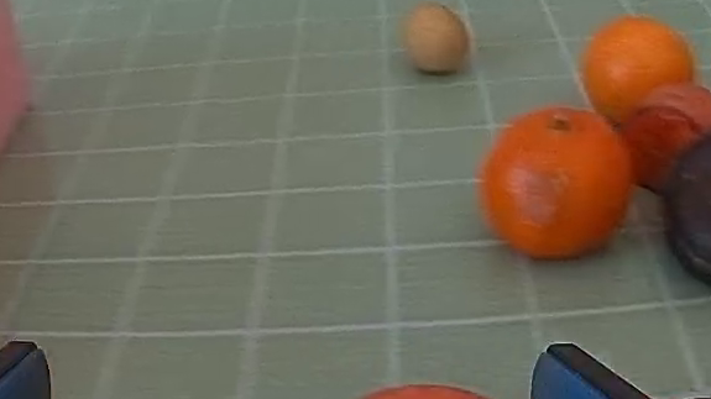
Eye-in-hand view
If the reddish fruit near (675, 115) were nudged slightly to the left from the camera's view, would the reddish fruit near (675, 115) and the small tan round fruit near (434, 32) end up closer together or further apart? closer together
If the small tan round fruit near (434, 32) were perfectly sharp in this shot, would any blur on the small orange fruit near (558, 166) come from it being in front of the focus or behind the focus? in front of the focus
Someone faces the lens and wants the small orange fruit near (558, 166). Starting from the small tan round fruit near (434, 32), which way should they reach, their left or right? left
